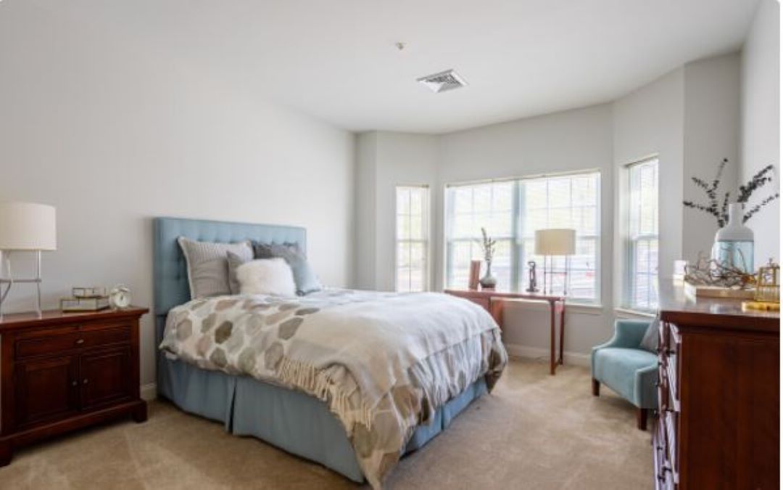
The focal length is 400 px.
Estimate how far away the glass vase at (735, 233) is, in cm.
168.2
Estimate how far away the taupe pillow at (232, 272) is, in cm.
317.8
